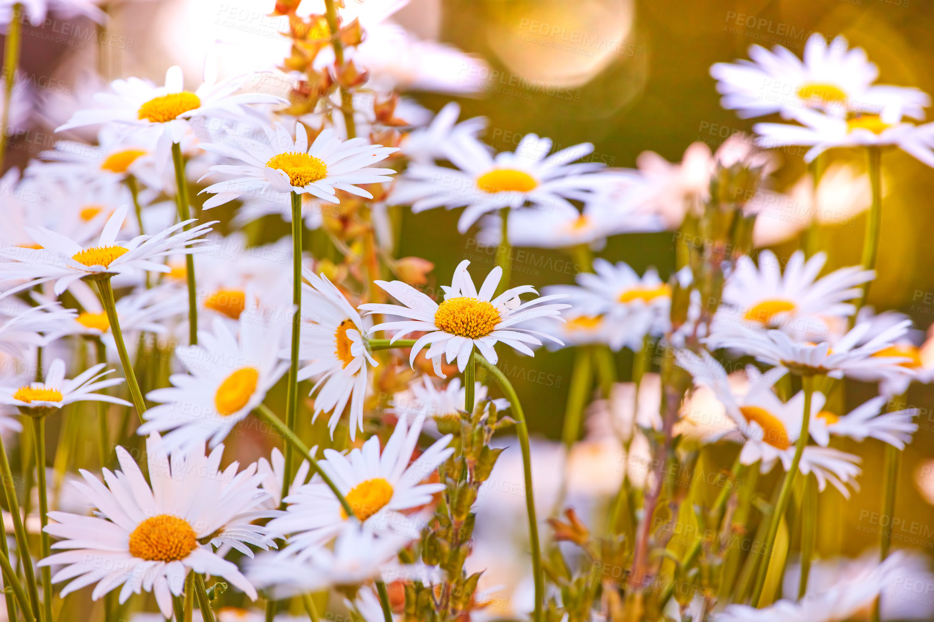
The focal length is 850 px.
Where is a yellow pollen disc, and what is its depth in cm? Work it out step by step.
Position in the image: (163, 539)
Opposite edges: (130, 541), (196, 535)
Size in the image = sqrt((196 - 130)^2 + (541 - 535)^2) = 66 px
True size: about 1.6 cm
Distance = focal length * true size / size in the image = 850 * 1.6 / 66 = 20.6 cm
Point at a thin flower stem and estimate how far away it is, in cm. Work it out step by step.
Position in the image: (293, 341)
Opposite edges: (285, 495), (296, 192)
Size in the image = sqrt((296 - 285)^2 + (495 - 192)^2) = 303 px
True size: about 7.9 cm
Distance = focal length * true size / size in the image = 850 * 7.9 / 303 = 22.2 cm
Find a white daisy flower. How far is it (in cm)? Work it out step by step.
Position in the image: (159, 526)
Opposite edges: (39, 561), (265, 494)
Size in the image = sqrt((265 - 39)^2 + (561 - 494)^2) = 236 px
True size: about 5.9 cm
Distance = focal length * true size / size in the image = 850 * 5.9 / 236 = 21.2 cm
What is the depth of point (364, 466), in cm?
22.1
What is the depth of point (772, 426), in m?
0.265
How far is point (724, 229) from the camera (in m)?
0.240
